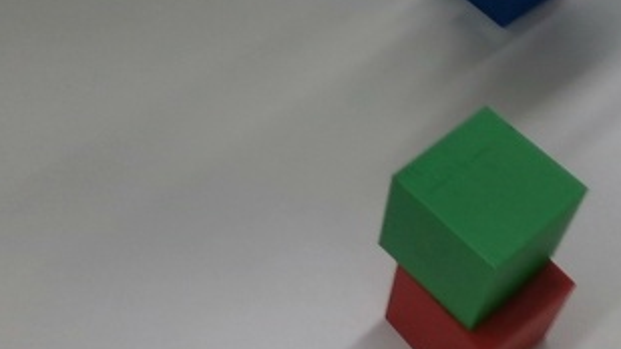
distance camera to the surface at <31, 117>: 43.1 centimeters.
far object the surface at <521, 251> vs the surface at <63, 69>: The surface at <63, 69>.
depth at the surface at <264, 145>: 42.0 centimeters.
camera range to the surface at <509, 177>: 27.4 centimeters.
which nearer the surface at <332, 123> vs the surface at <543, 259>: The surface at <543, 259>.
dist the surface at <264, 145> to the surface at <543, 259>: 16.1 centimeters.
